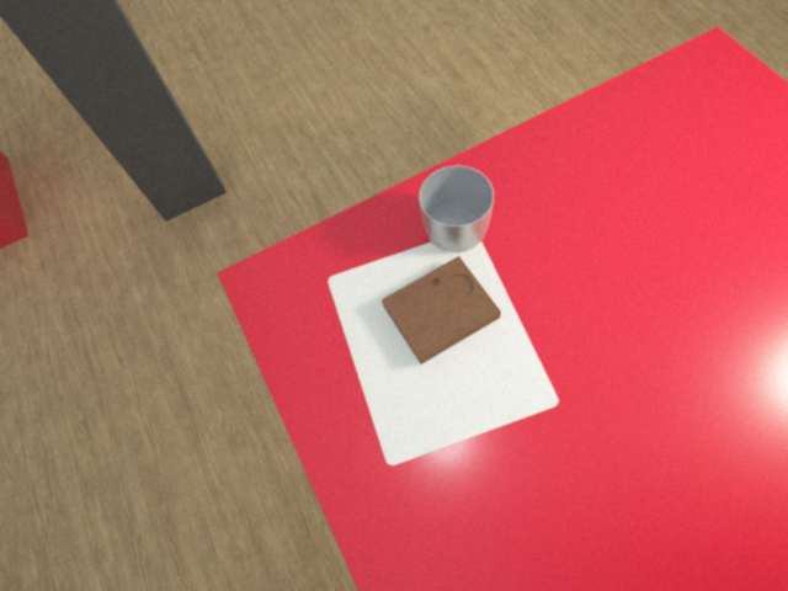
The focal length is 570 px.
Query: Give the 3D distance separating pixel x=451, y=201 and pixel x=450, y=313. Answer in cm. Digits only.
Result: 22.3
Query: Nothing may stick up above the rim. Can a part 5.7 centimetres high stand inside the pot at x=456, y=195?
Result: yes
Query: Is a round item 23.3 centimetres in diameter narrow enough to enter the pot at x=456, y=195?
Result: no
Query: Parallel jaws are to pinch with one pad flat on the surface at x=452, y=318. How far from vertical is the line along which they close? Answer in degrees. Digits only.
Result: 0
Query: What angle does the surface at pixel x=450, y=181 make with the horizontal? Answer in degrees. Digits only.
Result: 87
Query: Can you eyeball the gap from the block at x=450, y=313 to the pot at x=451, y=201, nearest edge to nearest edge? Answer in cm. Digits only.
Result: 1.6
